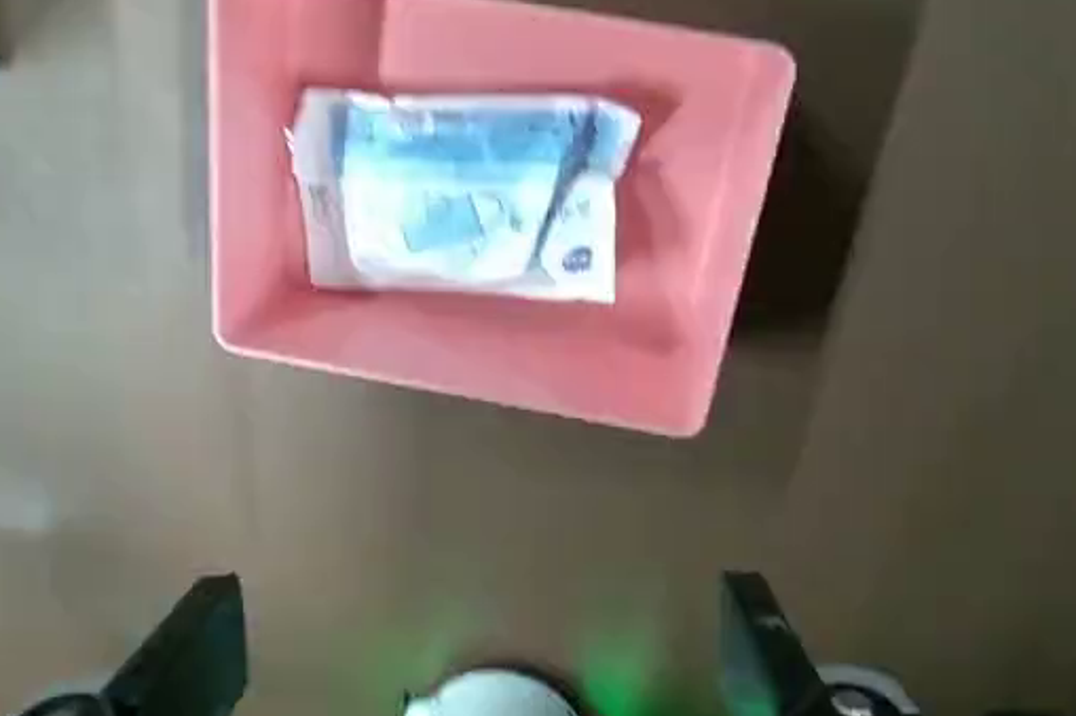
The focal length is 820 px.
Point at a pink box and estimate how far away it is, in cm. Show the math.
Pixel: (631, 364)
Endpoints: (440, 392), (505, 1)
Size in the image = √((505 - 440)² + (392 - 1)²) = 396 px
Real size ≈ 25.6 cm
Distance from the camera = focal length × real size / size in the image = 820 × 25.6 / 396 = 53.0 cm
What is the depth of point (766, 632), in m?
0.115
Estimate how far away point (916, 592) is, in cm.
65.8
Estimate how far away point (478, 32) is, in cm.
53.6
